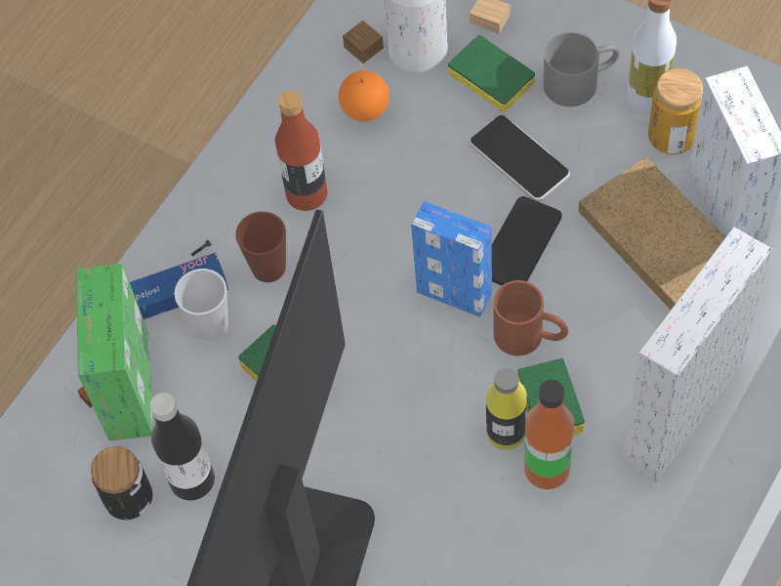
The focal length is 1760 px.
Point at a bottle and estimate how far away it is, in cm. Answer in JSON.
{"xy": [650, 55], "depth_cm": 242.5}
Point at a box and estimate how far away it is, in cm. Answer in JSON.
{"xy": [113, 352], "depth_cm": 217.9}
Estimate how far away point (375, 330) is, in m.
2.399
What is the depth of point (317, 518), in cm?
226.1
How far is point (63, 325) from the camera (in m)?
3.254
